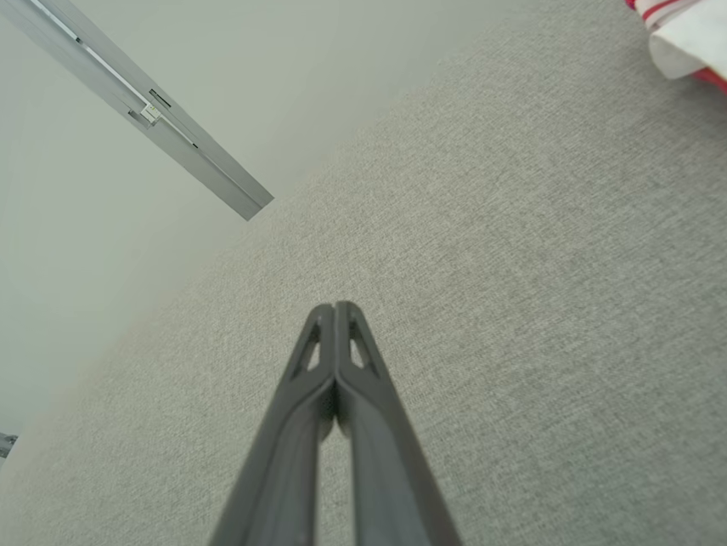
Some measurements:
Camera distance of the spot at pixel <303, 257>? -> 29.1cm.
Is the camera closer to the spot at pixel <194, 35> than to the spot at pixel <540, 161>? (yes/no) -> No.
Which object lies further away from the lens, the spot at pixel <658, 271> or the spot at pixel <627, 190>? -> The spot at pixel <627, 190>.
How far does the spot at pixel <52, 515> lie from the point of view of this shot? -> 31.1cm.
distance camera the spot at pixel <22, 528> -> 33.5cm.
